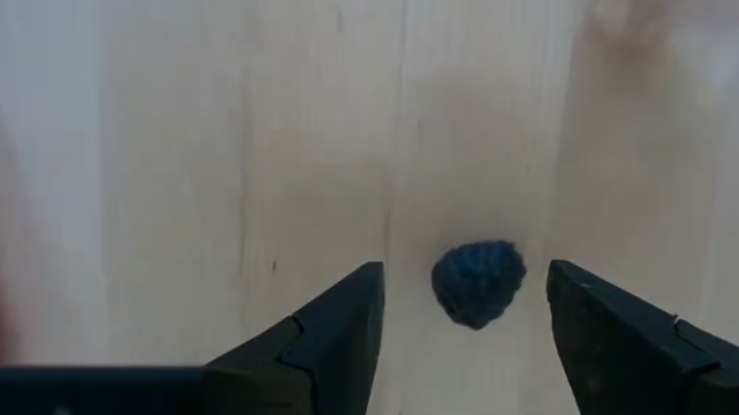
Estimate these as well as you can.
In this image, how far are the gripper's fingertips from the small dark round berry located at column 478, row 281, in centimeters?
0.7
